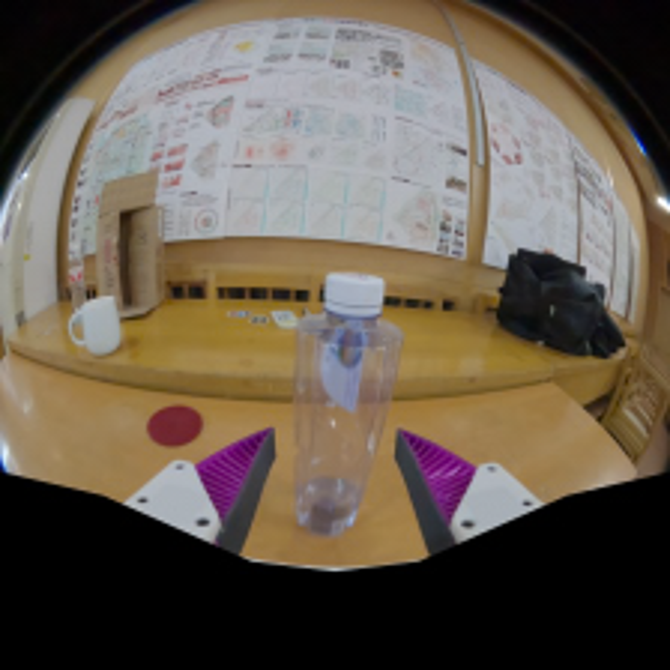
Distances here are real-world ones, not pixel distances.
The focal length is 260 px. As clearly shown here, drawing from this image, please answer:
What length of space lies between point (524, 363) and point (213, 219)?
37.76 inches

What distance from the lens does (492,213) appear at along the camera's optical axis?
80.1 centimetres

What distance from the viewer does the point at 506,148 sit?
704mm

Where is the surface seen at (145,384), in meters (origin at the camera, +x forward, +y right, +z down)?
(0.355, -0.328, 0.087)

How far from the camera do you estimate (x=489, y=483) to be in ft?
0.264

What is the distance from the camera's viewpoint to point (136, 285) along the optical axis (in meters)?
0.600

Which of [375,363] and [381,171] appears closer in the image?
[375,363]

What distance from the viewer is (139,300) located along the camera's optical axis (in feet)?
2.024

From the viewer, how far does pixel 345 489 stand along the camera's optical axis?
0.169 m

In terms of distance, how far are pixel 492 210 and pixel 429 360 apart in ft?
2.455

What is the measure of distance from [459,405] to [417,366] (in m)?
0.108

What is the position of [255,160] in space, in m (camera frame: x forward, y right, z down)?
(0.655, -0.248, -0.543)

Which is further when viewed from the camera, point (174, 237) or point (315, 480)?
point (174, 237)

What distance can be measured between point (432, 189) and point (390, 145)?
8.33 inches

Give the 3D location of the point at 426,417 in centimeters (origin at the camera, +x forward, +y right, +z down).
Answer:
(39.1, 14.7, 13.4)

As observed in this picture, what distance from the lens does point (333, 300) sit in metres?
0.138

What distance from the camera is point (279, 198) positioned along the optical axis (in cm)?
71.2

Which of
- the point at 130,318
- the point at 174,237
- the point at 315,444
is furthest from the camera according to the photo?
the point at 174,237

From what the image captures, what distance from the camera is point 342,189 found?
72.8cm

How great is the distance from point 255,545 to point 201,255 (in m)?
0.821

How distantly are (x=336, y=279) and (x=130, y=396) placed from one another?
0.422 meters

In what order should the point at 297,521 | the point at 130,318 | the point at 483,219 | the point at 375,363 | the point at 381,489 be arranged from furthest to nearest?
the point at 483,219, the point at 130,318, the point at 381,489, the point at 297,521, the point at 375,363

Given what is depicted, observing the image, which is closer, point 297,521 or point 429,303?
point 297,521
